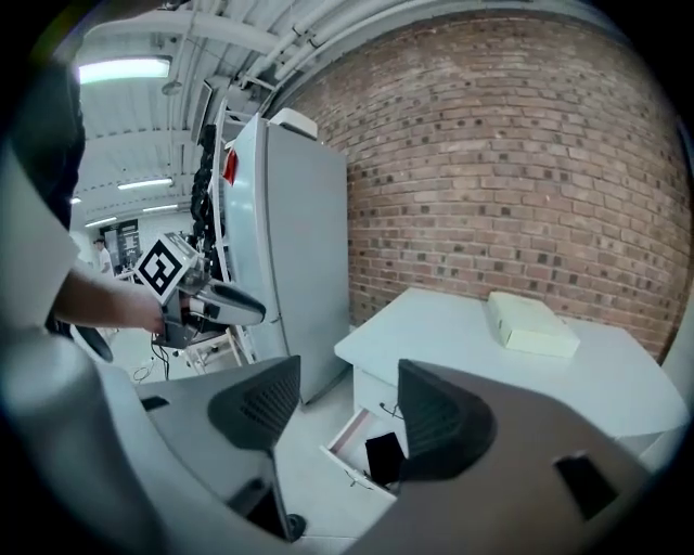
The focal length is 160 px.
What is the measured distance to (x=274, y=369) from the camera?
0.07m

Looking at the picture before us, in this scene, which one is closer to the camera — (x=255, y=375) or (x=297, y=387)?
(x=255, y=375)

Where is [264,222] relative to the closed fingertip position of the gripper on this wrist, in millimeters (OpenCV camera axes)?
(-310, -262, 439)

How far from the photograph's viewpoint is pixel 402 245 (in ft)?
2.71

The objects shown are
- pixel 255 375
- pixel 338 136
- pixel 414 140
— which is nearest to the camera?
pixel 255 375

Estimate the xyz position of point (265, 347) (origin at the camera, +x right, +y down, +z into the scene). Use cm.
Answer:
(-46.2, 37.3, 79.5)

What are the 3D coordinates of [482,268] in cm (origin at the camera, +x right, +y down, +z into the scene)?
(58.8, -4.9, 61.1)

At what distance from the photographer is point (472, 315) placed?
0.51 m

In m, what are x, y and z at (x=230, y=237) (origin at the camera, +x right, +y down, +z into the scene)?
(-0.654, -0.227, 0.765)

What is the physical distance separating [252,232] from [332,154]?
0.59 meters

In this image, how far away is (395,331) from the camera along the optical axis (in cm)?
47.1

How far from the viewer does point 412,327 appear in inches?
18.98

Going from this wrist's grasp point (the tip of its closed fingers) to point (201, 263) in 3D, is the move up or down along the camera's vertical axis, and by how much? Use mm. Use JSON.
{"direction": "up", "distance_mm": 76}

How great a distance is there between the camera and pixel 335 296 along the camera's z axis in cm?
95.9

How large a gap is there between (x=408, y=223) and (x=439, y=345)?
60.5 cm

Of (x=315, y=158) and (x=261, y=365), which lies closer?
(x=261, y=365)

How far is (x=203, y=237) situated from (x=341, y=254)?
972mm

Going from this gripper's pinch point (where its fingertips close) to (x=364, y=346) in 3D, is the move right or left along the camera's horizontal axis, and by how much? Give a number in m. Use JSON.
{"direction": "right", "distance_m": 0.047}

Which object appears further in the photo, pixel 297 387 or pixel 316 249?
pixel 316 249

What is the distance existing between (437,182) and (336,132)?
770 millimetres

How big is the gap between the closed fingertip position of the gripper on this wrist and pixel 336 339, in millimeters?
990

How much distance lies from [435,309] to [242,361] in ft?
4.76

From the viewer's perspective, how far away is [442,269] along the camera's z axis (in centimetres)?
72.6

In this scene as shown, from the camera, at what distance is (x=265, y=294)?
606mm

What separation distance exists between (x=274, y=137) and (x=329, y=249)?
57.4cm

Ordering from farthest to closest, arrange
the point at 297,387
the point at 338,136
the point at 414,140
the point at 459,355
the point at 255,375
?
the point at 338,136
the point at 414,140
the point at 459,355
the point at 297,387
the point at 255,375

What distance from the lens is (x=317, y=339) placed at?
87.6cm
